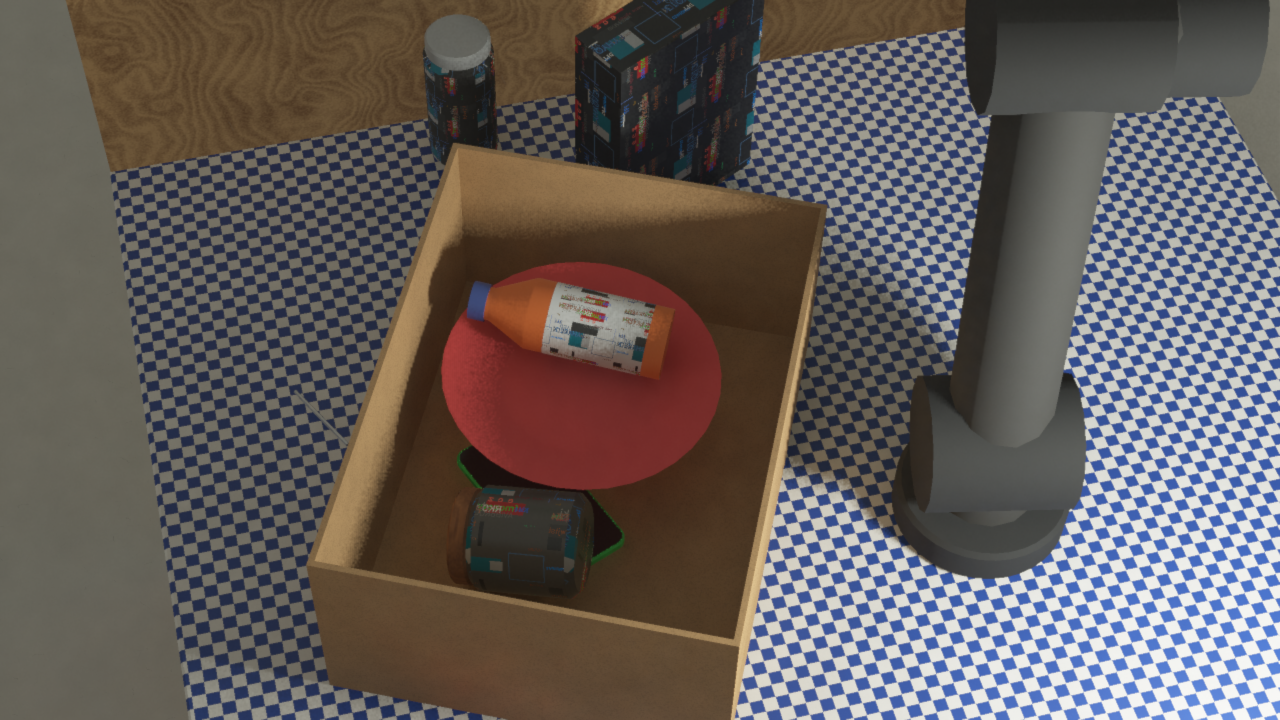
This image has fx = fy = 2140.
The bottle located at (578, 324): less than 3 ft from camera? Yes or no?
no

How far is the plate located at (578, 400) from where the picture was taken? In feet, please. No need to be exact.
5

Measure the spot at (716, 139) to the bottle located at (578, 324), straight line. In feet, please. No need to be exact.
1

Which one is less deep in the scene, the spot at (484, 578) or the spot at (105, 403)?
spot at (484, 578)

Give me the depth of the jar located at (459, 85). In feet, please. No need to be exact.
6

What's the distance from my viewpoint to the spot at (530, 186)? In feet, please. No need to be exact.
6

Of the spot at (716, 139) and the spot at (102, 427), which one is farther from the camera?
spot at (102, 427)

